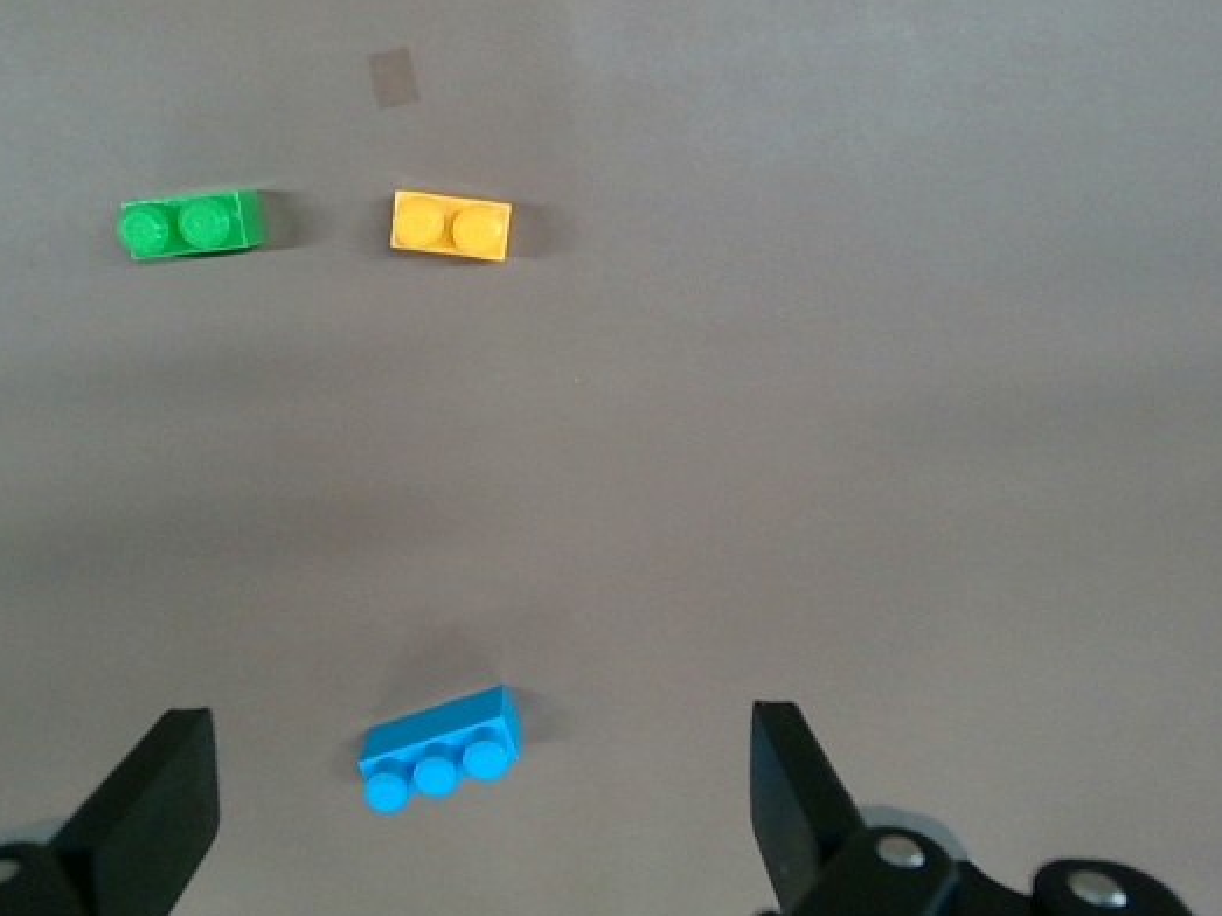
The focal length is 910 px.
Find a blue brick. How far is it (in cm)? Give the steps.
Pixel: (440, 748)
Edge pixels: (360, 777), (520, 724)
Span in pixels = √((520 - 360)² + (777 - 724)²) = 169 px
Physical span ≈ 10.1 cm
Distance from the camera = focal length · physical span / span in pixels = 910 · 10.1 / 169 = 54.4 cm
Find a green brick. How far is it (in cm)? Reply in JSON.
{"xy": [195, 227], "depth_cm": 46.8}
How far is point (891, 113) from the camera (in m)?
0.519
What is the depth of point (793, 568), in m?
0.577
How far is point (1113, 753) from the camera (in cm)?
61.2
